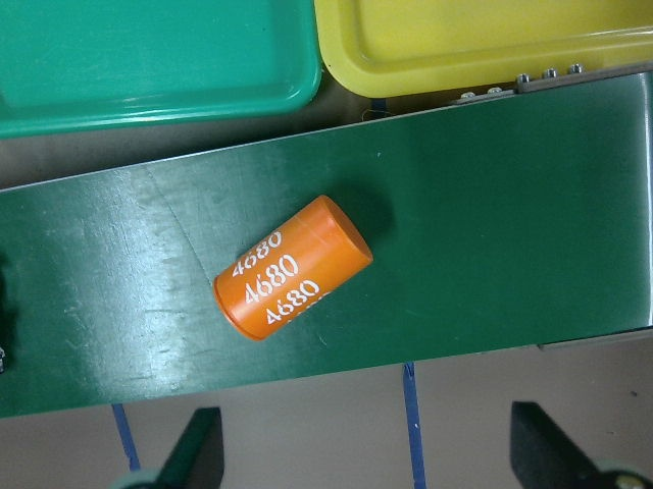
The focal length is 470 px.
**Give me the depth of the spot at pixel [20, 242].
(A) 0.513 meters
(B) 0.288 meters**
B

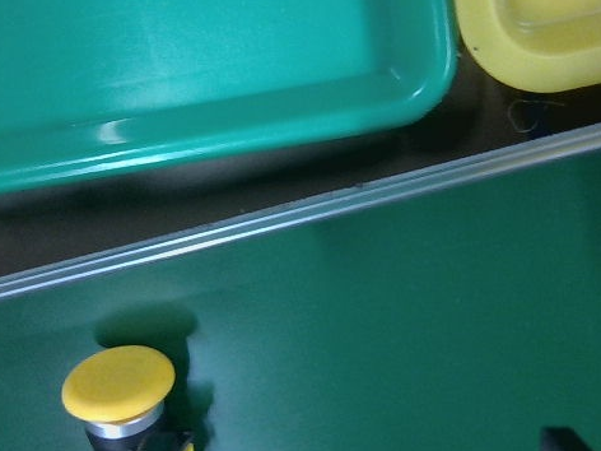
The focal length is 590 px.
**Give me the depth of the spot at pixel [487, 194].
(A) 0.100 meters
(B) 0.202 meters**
B

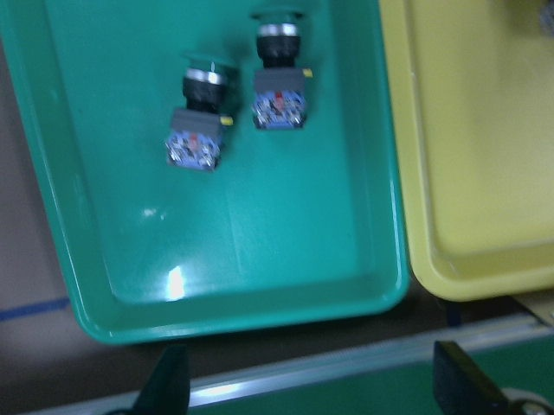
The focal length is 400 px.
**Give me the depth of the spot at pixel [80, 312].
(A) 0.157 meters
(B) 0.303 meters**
B

